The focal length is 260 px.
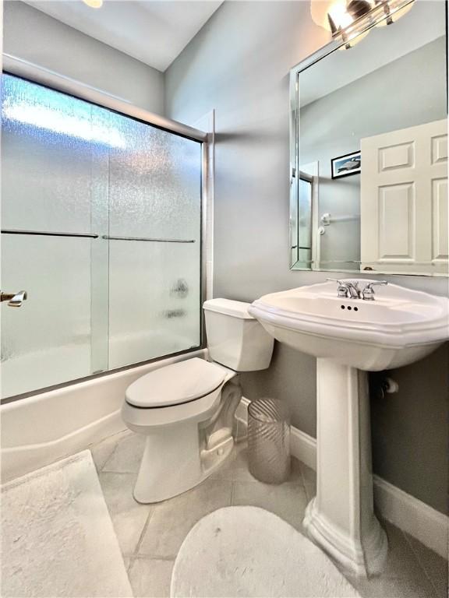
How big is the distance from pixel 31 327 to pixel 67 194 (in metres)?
0.80

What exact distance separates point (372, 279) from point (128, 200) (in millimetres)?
1473

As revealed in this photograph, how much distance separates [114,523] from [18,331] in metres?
1.14

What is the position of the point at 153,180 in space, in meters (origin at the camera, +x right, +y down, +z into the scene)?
(-0.48, -0.80, 1.76)

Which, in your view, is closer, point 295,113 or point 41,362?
point 295,113

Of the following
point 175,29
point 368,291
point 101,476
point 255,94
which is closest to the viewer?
point 368,291

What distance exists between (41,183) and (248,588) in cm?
205

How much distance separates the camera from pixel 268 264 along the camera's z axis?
55.1 inches

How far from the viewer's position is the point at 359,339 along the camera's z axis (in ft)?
2.01

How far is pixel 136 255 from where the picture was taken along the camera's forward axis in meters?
1.75

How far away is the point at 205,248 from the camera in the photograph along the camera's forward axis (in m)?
1.84

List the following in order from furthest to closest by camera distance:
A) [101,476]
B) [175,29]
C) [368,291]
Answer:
[175,29] > [101,476] > [368,291]

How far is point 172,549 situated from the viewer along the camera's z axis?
0.87m

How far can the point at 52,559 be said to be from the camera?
844 mm

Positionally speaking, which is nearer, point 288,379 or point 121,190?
point 288,379

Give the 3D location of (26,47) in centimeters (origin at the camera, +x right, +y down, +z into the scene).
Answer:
(-126, -160, 167)

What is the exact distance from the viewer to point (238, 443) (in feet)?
4.59

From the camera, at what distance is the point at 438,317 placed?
0.67 metres

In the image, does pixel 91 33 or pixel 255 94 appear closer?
pixel 255 94

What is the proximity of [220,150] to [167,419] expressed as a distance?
5.27 ft

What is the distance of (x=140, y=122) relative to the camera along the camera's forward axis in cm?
165

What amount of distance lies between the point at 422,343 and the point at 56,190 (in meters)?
1.87

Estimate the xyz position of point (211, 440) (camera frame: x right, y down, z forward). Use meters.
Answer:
(-0.06, 0.70, 1.31)
